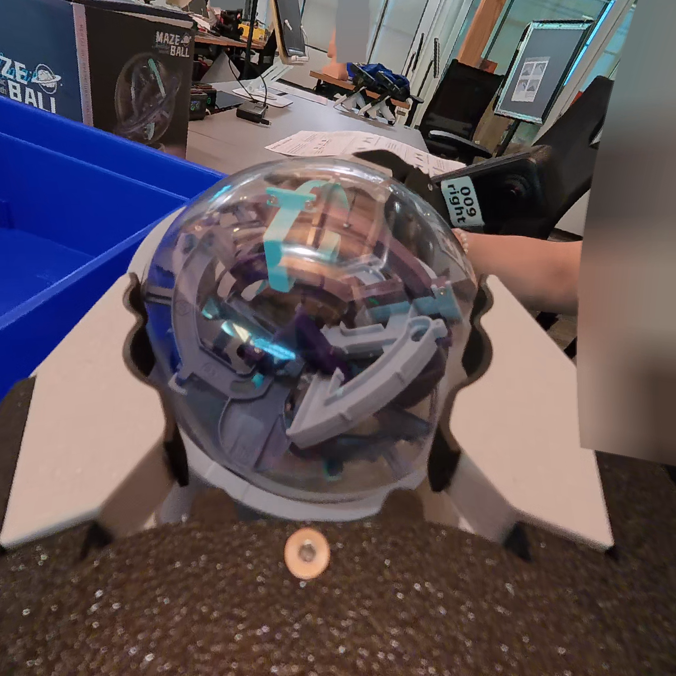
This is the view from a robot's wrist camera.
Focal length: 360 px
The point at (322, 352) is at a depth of 0.13 m.
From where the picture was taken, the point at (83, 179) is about 0.25 m away.
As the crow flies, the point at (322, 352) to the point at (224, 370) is 0.04 m.
